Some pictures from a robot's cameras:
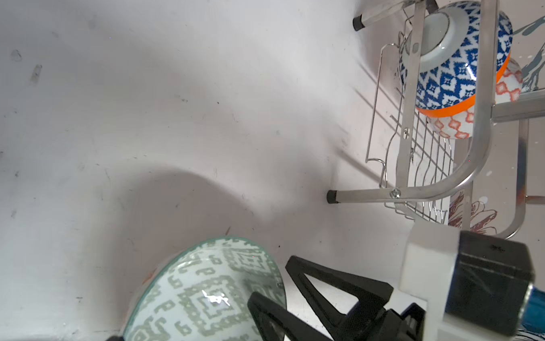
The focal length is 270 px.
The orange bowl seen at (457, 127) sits 38.9 cm from the camera.
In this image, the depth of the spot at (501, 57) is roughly 30.2 cm.
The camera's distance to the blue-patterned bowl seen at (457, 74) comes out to 30.9 cm.
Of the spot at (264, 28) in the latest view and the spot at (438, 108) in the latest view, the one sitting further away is the spot at (438, 108) in the latest view.
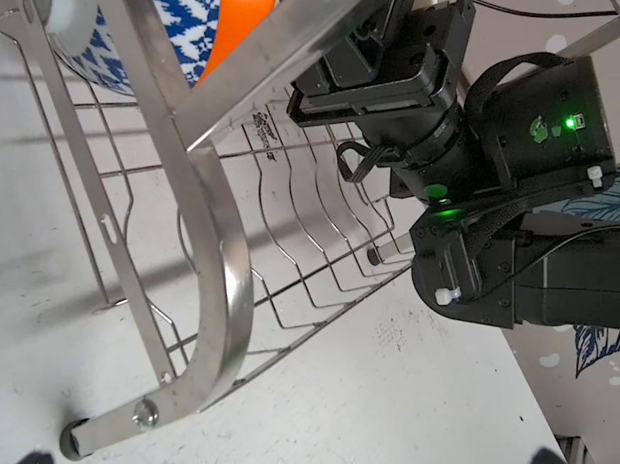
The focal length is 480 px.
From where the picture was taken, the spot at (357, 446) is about 36.6 cm away.
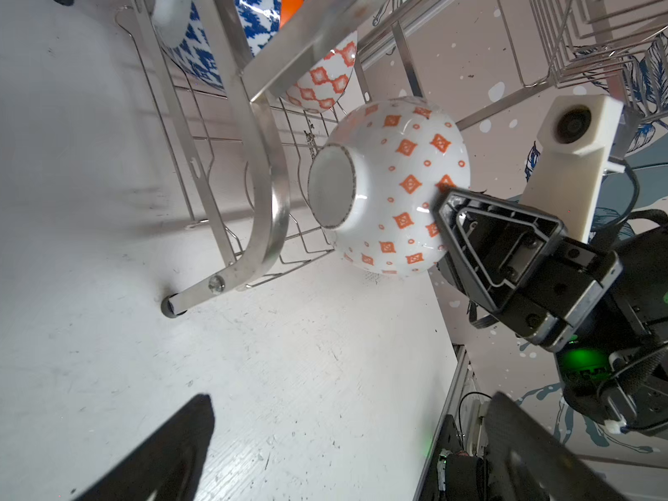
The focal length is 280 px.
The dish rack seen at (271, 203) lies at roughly 12.6 cm from the camera.
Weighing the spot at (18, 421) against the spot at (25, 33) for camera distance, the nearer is the spot at (18, 421).
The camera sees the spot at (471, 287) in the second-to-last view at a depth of 29.9 cm.
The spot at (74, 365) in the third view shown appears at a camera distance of 17.2 cm.
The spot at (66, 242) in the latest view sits 18.2 cm from the camera.
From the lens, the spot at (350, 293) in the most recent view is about 39.5 cm away.
